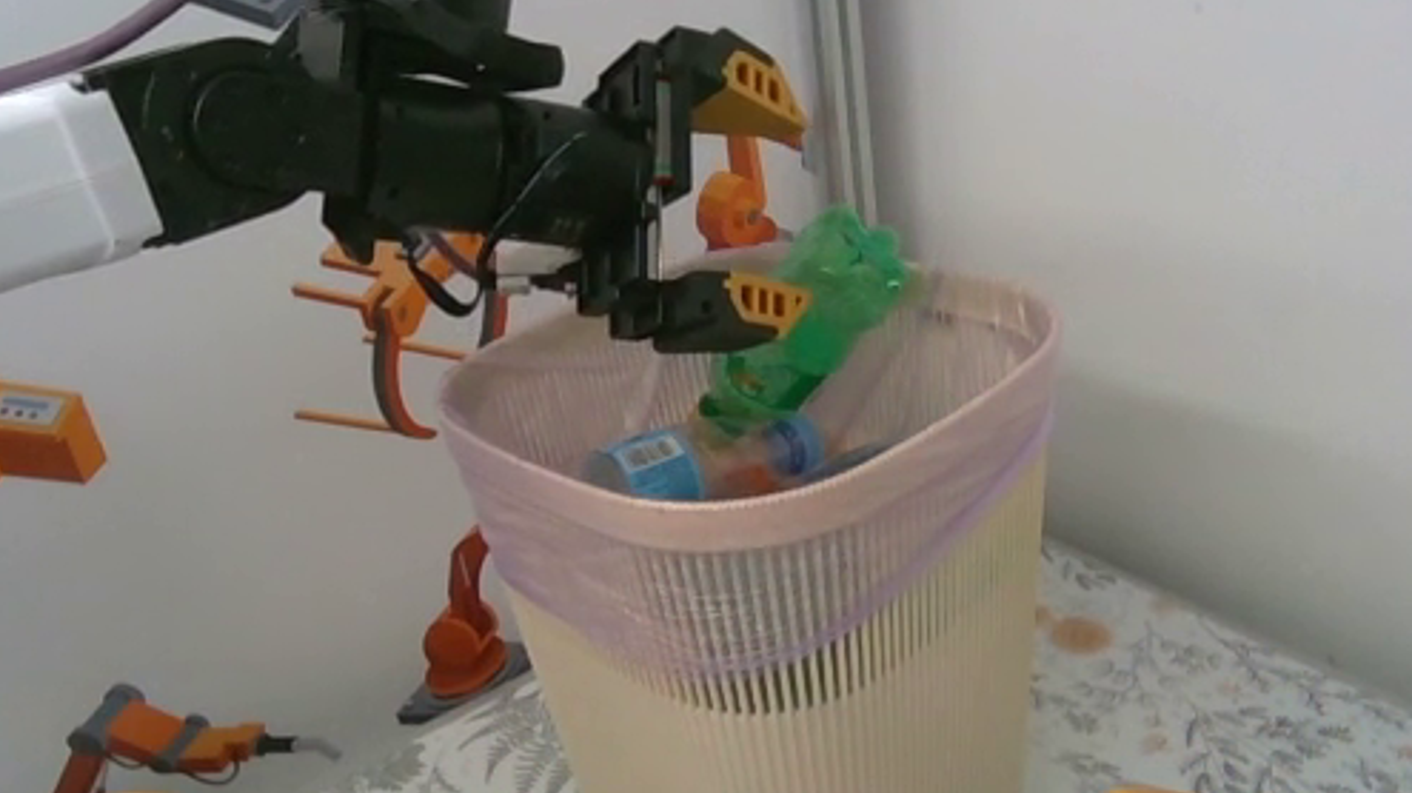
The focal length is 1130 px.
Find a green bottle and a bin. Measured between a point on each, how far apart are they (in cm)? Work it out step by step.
Green bottle: at (848, 263), depth ≈ 52.9 cm
Bin: at (785, 677), depth ≈ 42.7 cm
Offset across the image ≈ 17.8 cm
Depth offset = 52.9 − 42.7 = 10.2 cm
Straight-line distance = √(offset across the image² + depth offset²) = √(17.8² + 10.2²) = 20.5 cm
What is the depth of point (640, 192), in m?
0.445
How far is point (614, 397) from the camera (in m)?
0.607
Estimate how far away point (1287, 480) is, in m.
0.719
